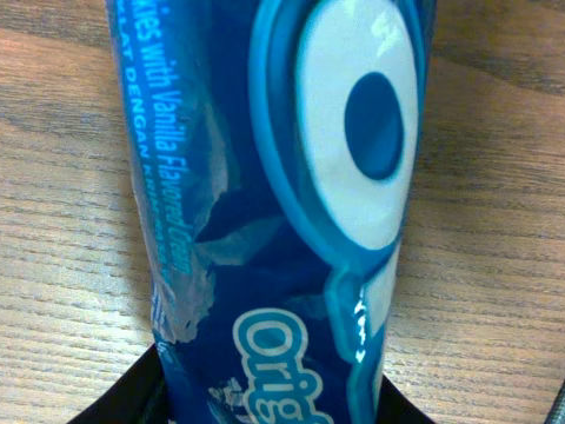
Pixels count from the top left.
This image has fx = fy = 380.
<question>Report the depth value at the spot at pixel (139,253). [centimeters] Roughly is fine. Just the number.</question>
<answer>9</answer>
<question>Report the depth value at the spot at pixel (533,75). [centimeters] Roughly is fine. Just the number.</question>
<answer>8</answer>
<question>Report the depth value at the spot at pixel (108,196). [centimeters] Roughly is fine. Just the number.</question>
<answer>8</answer>
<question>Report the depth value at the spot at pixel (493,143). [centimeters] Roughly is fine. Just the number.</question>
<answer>9</answer>
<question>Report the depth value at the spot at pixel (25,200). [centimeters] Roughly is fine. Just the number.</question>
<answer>8</answer>
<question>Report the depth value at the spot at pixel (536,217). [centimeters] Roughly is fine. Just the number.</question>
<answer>9</answer>
